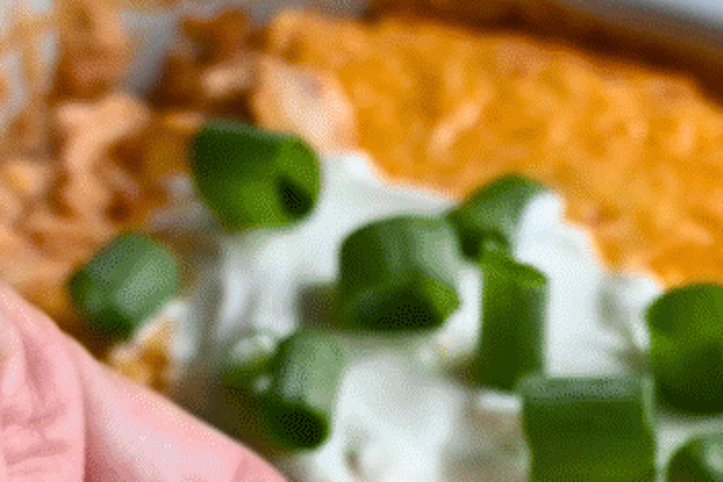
[request] What's the z-distance of the sour cream dollop from the camera? Use a full sentence.
[reply] The picture puts the sour cream dollop at a depth of 39.7 cm.
[request] I want to know how far the chopped green onion @ <701, 351> is from the camera. Use a full sentence.
[reply] The distance from the camera to the chopped green onion @ <701, 351> is 39.5 cm.
